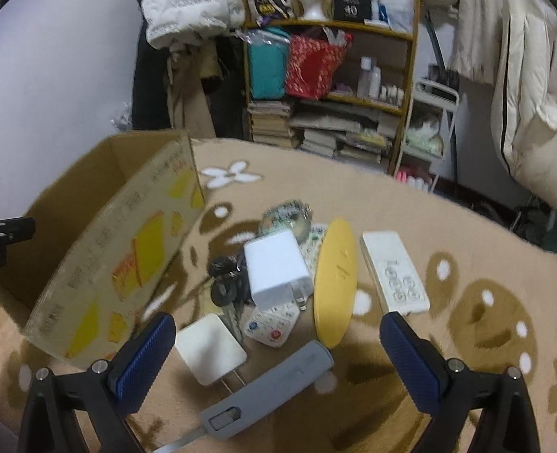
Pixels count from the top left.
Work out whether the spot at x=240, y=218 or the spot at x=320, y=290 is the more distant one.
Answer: The spot at x=240, y=218.
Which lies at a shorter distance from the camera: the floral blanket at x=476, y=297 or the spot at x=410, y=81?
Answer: The floral blanket at x=476, y=297.
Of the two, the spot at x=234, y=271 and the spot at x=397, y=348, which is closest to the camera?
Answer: The spot at x=397, y=348.
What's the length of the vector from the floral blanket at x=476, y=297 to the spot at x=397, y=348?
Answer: Roughly 22.6 cm.
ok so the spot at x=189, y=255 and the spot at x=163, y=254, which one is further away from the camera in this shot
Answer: The spot at x=189, y=255.
